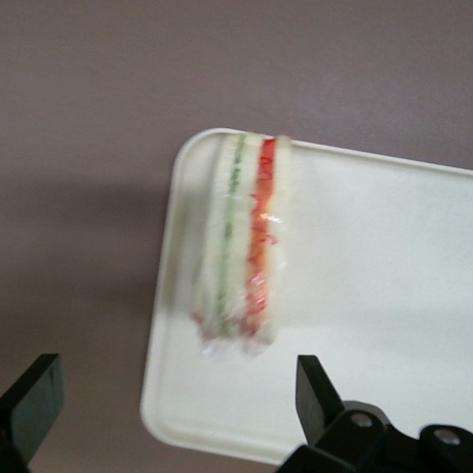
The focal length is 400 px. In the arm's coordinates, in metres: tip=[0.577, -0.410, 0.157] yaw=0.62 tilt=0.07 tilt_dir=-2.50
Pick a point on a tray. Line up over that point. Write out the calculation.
Tray: pixel (410, 287)
Going straight down, the gripper lands at: (198, 305)
Offset right in the picture ≈ 0.158 m
Offset up in the picture ≈ -0.017 m (measured in the arm's xy plane; from this camera angle, the point appears above the landing spot)
Picture right, in the arm's axes = (cos(yaw), sin(yaw)) = (cos(0.62), sin(0.62)) = (0.814, 0.581)
Picture up, in the arm's axes = (-sin(yaw), cos(yaw)) = (-0.581, 0.814)
Move = offset right × picture right + offset up × picture up = 0.158 × (0.814, 0.581) + (-0.017) × (-0.581, 0.814) = (0.138, 0.078) m
Target = tip + move = (0.577, -0.410) + (0.138, 0.078) = (0.715, -0.332) m
Distance to move = √(0.138² + 0.078²) = 0.159 m
Lined up before the move (within 0.02 m)? 0.159 ≥ 0.02, so no
